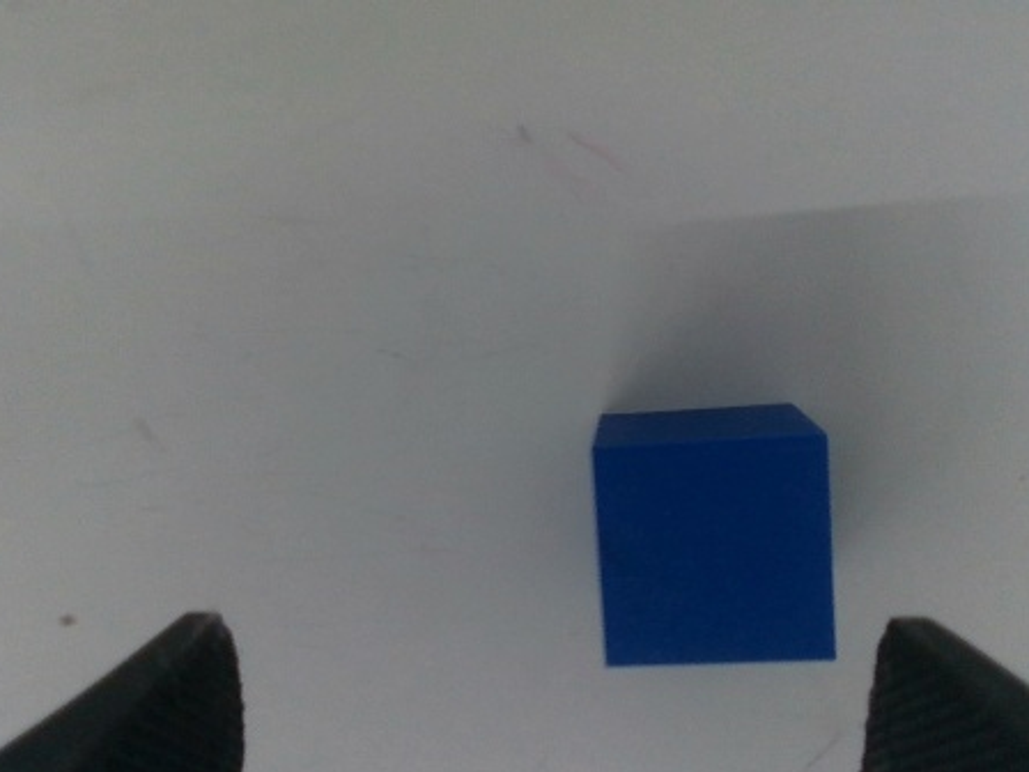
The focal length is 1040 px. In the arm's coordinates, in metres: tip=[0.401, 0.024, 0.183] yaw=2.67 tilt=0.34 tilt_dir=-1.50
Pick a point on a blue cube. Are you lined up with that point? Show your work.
Blue cube: at (710, 474)
Going straight down, the gripper lands at: (616, 530)
Gap right in the picture: about 0.019 m
Gap up in the picture: about 0.013 m
Picture right, in the arm's axes = (cos(yaw), sin(yaw)) = (cos(2.67), sin(2.67)) = (-0.891, 0.454)
Picture up, in the arm's axes = (-sin(yaw), cos(yaw)) = (-0.454, -0.891)
Move = gap right * picture right + gap up * picture up = 0.019 * (-0.891, 0.454) + 0.013 * (-0.454, -0.891) = (-0.023, -0.003) m
New position = tip + move = (0.401, 0.024) + (-0.023, -0.003) = (0.378, 0.021) m
Length of the move = sqrt((-0.023)^2 + (-0.003)^2) = 0.023 m
Lined up (within 0.02 m)? 0.023 >= 0.02, so no
